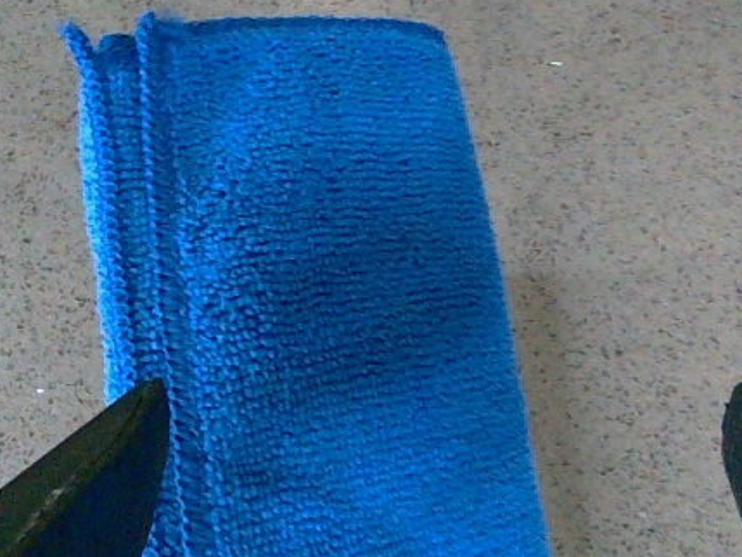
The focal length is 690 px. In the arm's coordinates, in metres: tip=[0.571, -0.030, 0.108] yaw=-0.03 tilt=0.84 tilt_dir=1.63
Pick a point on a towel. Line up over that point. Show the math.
Towel: at (317, 360)
Where the gripper would land: (436, 431)
Offset right in the picture ≈ -0.023 m
Offset up in the picture ≈ 0.012 m
Picture right, in the arm's axes = (cos(yaw), sin(yaw)) = (cos(-0.03), sin(-0.03)) = (1.000, -0.030)
Picture up, in the arm's axes = (-sin(yaw), cos(yaw)) = (0.030, 1.000)
Move = offset right * picture right + offset up * picture up = -0.023 * (1.000, -0.030) + 0.012 * (0.030, 1.000) = (-0.023, 0.013) m
New position = tip + move = (0.571, -0.030) + (-0.023, 0.013) = (0.548, -0.017) m
Length of the move = sqrt((-0.023)^2 + 0.013^2) = 0.026 m
Lined up before moving (within 0.02 m)? 0.026 >= 0.02, so no
